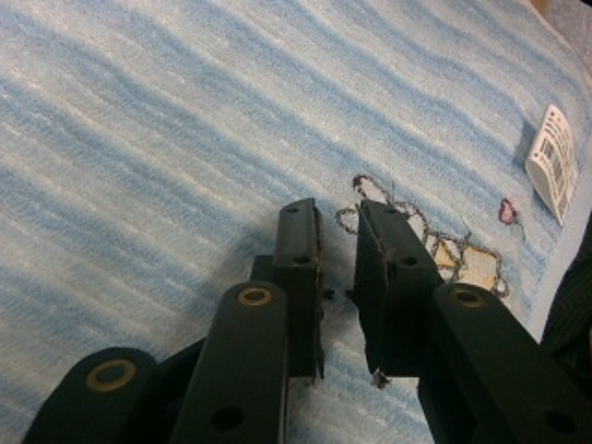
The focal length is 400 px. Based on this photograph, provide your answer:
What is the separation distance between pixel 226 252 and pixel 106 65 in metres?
0.066

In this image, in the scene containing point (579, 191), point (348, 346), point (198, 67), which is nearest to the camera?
point (348, 346)

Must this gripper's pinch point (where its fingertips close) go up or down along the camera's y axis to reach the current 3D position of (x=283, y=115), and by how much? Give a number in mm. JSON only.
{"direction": "up", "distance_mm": 42}

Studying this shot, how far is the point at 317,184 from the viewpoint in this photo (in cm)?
12.8

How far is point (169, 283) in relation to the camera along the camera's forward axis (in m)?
0.108

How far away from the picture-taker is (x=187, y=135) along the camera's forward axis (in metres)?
0.120

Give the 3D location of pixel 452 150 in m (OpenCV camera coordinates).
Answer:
(0.057, -0.026, 0.145)

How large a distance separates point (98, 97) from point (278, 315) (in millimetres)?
89

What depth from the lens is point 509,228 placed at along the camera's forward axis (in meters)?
0.144

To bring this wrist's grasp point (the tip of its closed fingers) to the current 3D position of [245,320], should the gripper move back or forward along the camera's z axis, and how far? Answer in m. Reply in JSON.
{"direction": "back", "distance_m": 0.048}

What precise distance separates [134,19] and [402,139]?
9.5 centimetres

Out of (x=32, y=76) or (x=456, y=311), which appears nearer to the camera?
(x=456, y=311)

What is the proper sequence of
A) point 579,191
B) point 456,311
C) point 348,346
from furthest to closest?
1. point 579,191
2. point 348,346
3. point 456,311

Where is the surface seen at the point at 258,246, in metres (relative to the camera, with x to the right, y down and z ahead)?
(-0.011, 0.007, 0.112)

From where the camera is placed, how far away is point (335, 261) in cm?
10.9

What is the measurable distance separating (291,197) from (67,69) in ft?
0.243

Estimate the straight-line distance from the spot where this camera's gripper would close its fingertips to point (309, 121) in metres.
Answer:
0.046

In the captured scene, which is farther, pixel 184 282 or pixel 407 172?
pixel 407 172

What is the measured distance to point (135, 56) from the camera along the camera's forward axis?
0.122 m

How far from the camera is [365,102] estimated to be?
0.141 metres

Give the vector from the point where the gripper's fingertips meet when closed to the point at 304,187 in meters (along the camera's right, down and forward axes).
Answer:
(-0.008, -0.018, 0.013)

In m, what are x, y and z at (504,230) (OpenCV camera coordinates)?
(0.075, 0.003, 0.143)

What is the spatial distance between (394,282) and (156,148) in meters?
0.079

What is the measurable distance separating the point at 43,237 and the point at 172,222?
3.2 centimetres

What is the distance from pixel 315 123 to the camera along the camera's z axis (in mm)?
134

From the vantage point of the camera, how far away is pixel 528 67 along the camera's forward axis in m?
0.168
